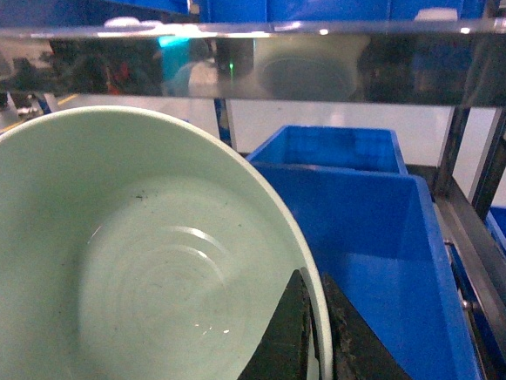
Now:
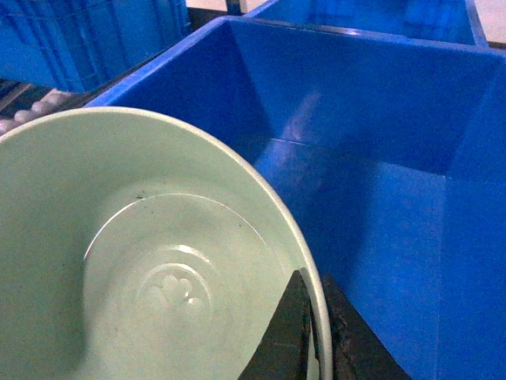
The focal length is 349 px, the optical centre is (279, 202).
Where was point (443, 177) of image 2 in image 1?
[396, 260]
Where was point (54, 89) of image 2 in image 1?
hidden
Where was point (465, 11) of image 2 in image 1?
[393, 149]
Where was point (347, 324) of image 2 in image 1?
on the gripper
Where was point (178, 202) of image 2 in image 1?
moved
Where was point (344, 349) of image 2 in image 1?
on the gripper
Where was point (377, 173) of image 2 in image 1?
[348, 261]
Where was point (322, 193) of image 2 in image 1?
hidden
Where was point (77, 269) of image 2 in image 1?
moved
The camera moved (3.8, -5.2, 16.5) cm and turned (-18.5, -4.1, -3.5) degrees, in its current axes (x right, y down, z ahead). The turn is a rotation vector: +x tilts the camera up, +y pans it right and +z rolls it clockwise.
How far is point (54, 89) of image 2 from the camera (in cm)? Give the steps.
Same point in image 1: hidden, so can't triangulate
Depth by eye ≈ 67.2 cm
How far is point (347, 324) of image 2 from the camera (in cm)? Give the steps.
Same point in image 1: it moves with the camera, so can't triangulate
Depth by eye ≈ 7.6 cm
